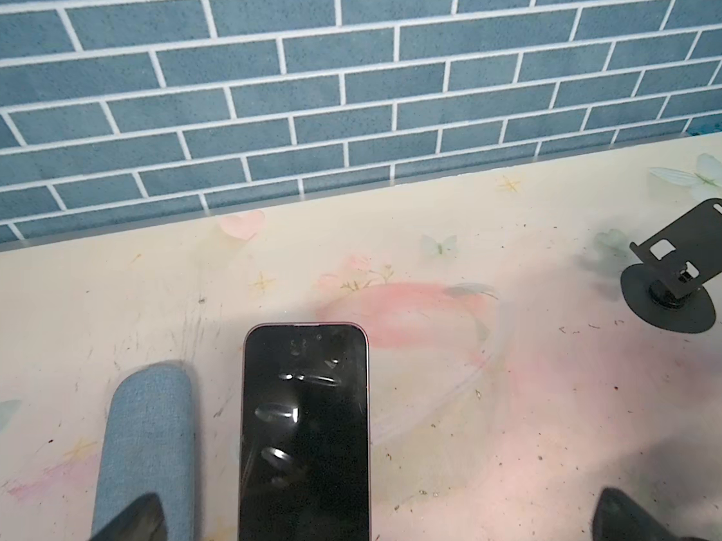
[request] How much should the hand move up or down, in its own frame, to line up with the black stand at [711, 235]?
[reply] Down 2.3 inches
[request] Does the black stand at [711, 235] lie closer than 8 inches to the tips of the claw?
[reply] No
